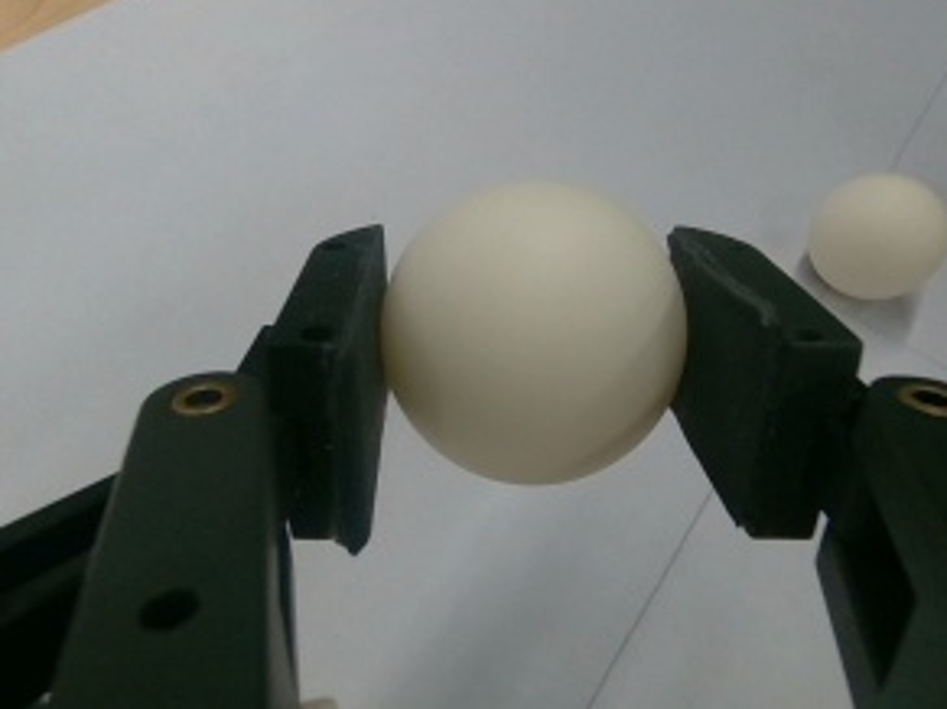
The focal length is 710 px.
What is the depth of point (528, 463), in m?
0.098
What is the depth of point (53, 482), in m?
0.173
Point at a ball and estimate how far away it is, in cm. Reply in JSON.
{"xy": [880, 226], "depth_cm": 21.1}
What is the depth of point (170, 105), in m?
0.257
